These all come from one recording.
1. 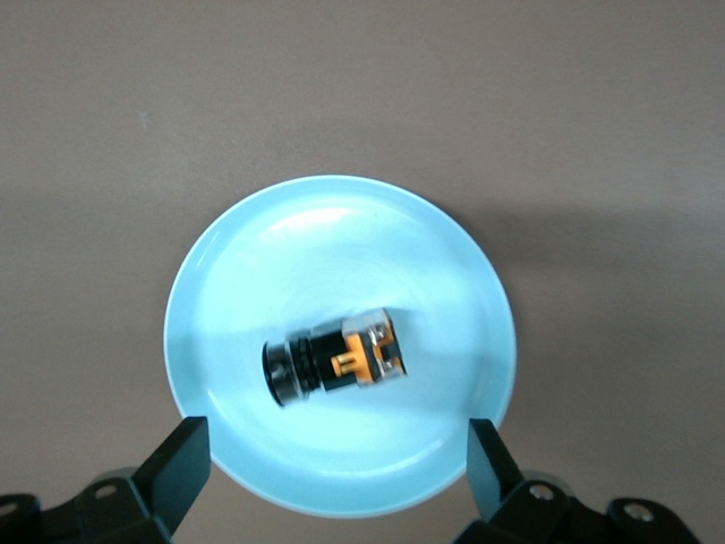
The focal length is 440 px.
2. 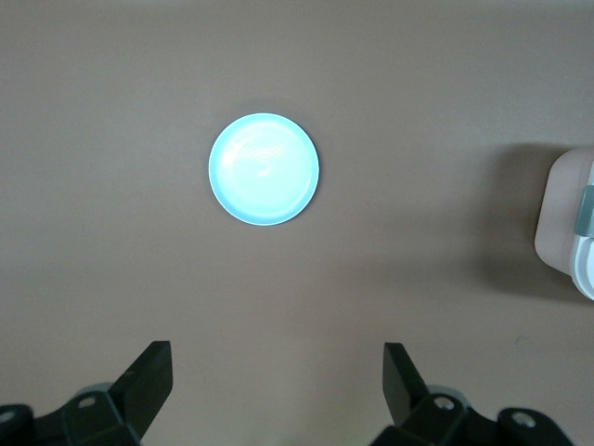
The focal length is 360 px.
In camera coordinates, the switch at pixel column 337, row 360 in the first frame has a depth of 21.0 cm.
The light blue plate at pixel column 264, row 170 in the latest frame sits 61.1 cm from the camera.
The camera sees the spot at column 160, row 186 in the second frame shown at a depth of 63.2 cm.
